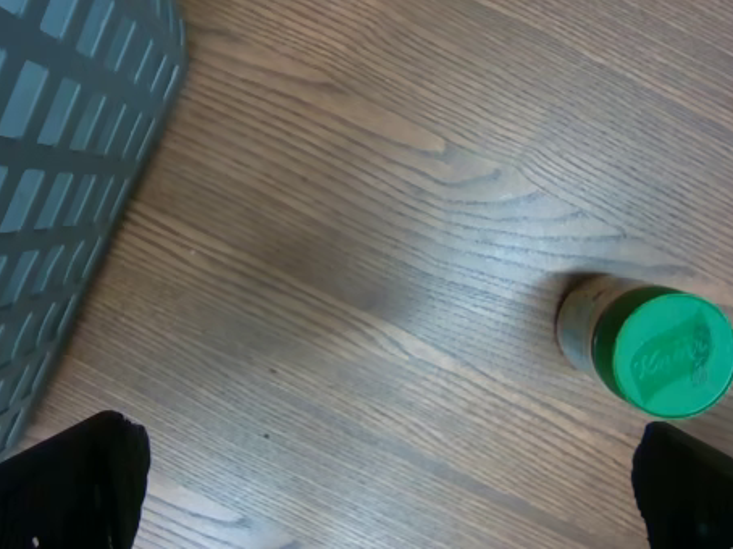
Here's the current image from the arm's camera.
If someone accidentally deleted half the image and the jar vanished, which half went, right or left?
right
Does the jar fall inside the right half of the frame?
yes
